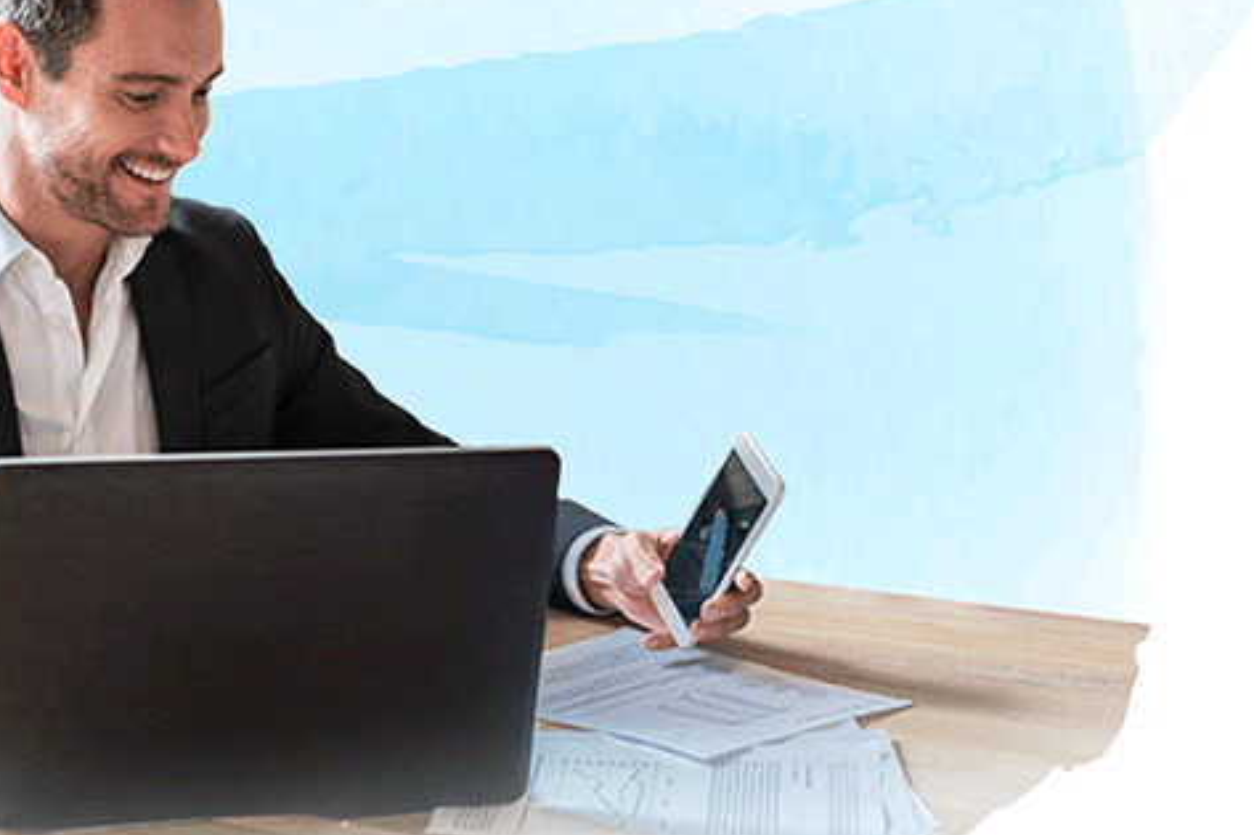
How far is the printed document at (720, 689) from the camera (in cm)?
139.5
